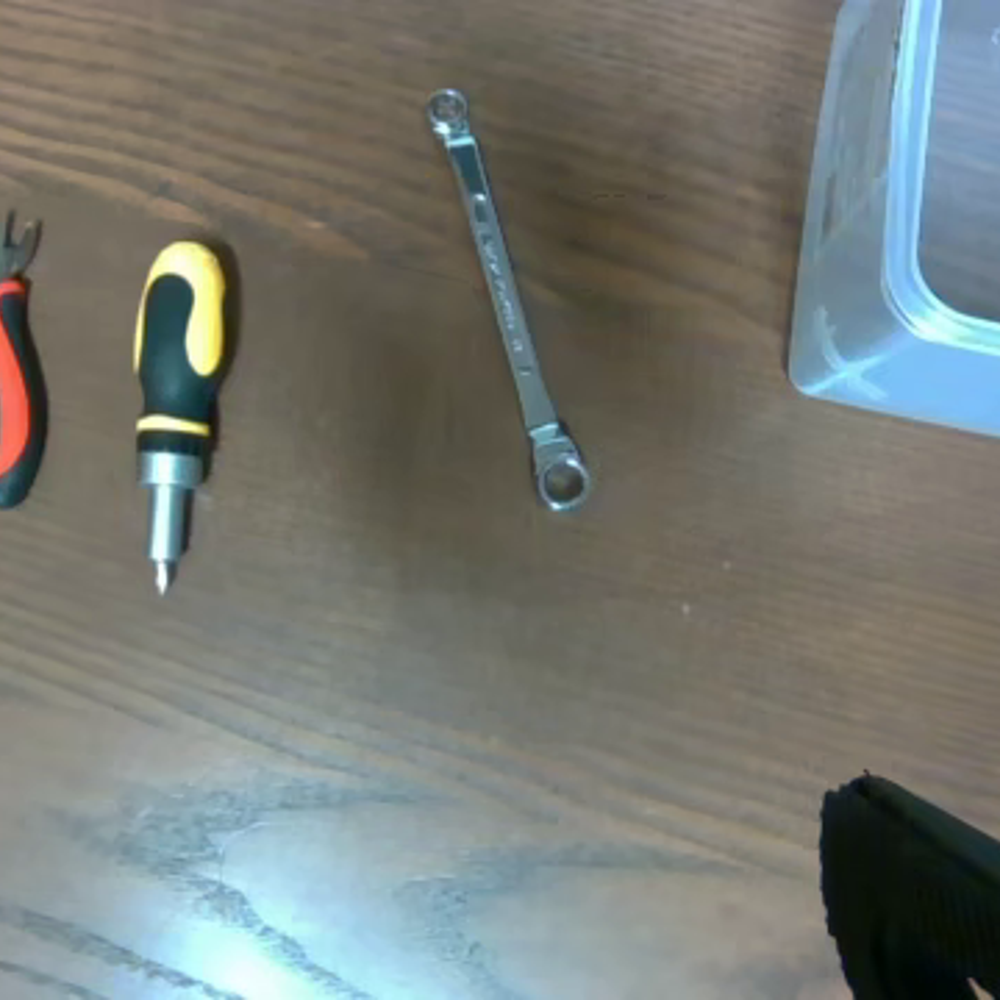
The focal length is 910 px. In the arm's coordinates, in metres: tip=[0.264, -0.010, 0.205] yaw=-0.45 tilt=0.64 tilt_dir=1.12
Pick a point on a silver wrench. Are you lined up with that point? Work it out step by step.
Silver wrench: pixel (562, 476)
Going straight down, the gripper lands at: (380, 718)
Gap right in the image ≈ 0.064 m
Gap up in the image ≈ 0.084 m
Image right, in the arm's axes = (cos(yaw), sin(yaw)) = (cos(-0.45), sin(-0.45)) = (0.900, -0.435)
Image up, in the arm's axes = (-sin(yaw), cos(yaw)) = (0.435, 0.900)
Move = gap right × image right + gap up × image up = 0.064 × (0.900, -0.435) + 0.084 × (0.435, 0.900) = (0.094, 0.048) m
Target = tip + move = (0.264, -0.010) + (0.094, 0.048) = (0.358, 0.038) m
Length of the move = √(0.094² + 0.048²) = 0.106 m
Lined up (within 0.02 m)? 0.106 ≥ 0.02, so no
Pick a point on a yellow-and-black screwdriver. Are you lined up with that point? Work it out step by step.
Yellow-and-black screwdriver: pixel (179, 331)
Going straight down, the gripper lands at: (380, 718)
Gap right in the image ≈ -0.069 m
Gap up in the image ≈ 0.127 m
Image right, in the arm's axes = (cos(yaw), sin(yaw)) = (cos(-0.45), sin(-0.45)) = (0.900, -0.435)
Image up, in the arm's axes = (-sin(yaw), cos(yaw)) = (0.435, 0.900)
Move = gap right × image right + gap up × image up = -0.069 × (0.900, -0.435) + 0.127 × (0.435, 0.900) = (-0.007, 0.144) m
Target = tip + move = (0.264, -0.010) + (-0.007, 0.144) = (0.257, 0.134) m
Length of the move = √((-0.007)² + 0.144²) = 0.144 m
Lined up (within 0.02 m)? 0.144 ≥ 0.02, so no
